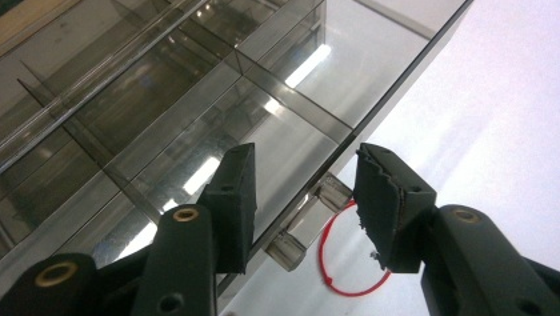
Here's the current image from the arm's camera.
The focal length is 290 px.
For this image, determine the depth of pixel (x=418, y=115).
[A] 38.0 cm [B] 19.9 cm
[B] 19.9 cm
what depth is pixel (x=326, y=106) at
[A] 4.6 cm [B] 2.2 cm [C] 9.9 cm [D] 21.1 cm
[D] 21.1 cm
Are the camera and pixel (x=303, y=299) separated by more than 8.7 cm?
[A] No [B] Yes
[B] Yes
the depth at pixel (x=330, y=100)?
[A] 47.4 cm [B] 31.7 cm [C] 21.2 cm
[C] 21.2 cm
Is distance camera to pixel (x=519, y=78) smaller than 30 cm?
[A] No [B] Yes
[B] Yes
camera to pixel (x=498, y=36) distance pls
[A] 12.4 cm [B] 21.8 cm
[B] 21.8 cm
